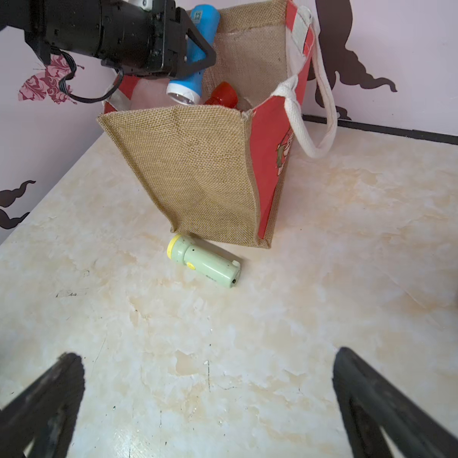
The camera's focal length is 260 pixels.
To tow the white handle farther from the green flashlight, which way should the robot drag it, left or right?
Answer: Right.
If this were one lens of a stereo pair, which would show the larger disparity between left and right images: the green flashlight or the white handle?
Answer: The white handle.
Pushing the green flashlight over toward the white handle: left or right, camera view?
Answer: Right.
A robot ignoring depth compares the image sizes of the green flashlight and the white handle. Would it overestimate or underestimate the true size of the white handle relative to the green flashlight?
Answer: Overestimate.
